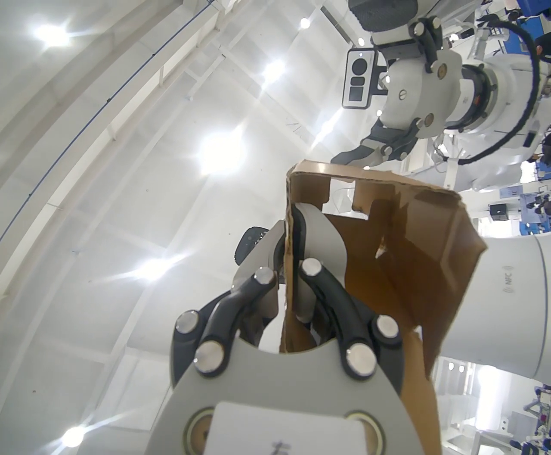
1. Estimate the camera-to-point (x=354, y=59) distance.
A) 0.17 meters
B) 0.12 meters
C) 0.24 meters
C) 0.24 meters
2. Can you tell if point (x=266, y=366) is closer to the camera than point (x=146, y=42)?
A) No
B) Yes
B) Yes
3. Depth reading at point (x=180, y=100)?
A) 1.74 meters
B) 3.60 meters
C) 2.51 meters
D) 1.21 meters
B) 3.60 meters
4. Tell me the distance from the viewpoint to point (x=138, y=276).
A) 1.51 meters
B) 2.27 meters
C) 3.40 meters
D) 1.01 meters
C) 3.40 meters
